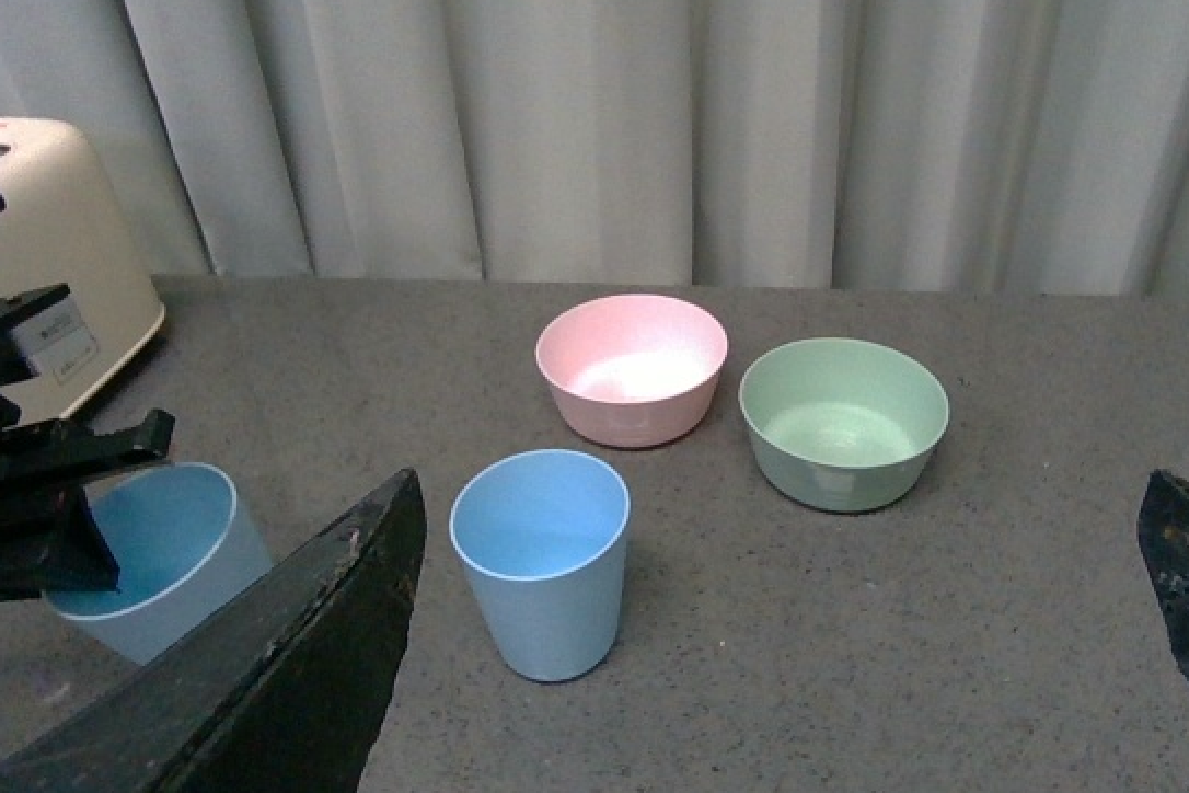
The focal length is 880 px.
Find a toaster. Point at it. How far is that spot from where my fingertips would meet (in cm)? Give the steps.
Where the fingertips would meet: at (761, 493), depth ~ 10.0 cm
Toaster: at (62, 233), depth ~ 53.3 cm
Forward = object depth - fingertip depth = 53.3 - 10.0 = 43.3 cm
Right of the fingertips ~ -39.7 cm
Down from the fingertips ~ -6.2 cm
Straight-line distance = sqrt(forward**2 + right**2 + down**2) = sqrt(43.3**2 + (-39.7)**2 + (-6.2)**2) = 59.1 cm
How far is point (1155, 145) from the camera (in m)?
0.63
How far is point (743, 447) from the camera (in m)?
0.53
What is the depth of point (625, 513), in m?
0.38
